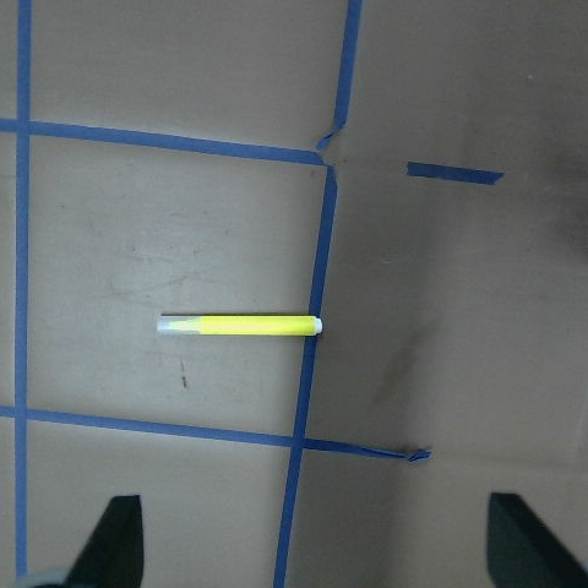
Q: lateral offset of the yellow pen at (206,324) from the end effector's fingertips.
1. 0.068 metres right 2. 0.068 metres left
2. 0.068 metres left

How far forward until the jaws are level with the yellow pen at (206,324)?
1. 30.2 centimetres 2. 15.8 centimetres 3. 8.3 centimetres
1. 30.2 centimetres

